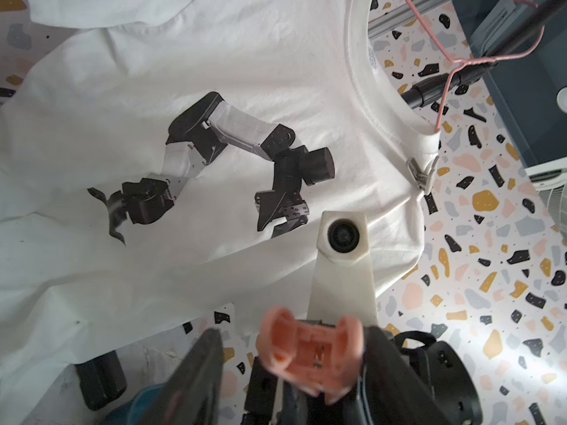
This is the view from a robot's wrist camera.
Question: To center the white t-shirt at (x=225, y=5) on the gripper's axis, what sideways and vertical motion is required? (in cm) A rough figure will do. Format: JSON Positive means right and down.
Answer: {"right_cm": -7, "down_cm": -11}

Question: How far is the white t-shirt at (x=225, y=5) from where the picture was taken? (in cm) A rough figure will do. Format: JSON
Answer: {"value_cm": 29}

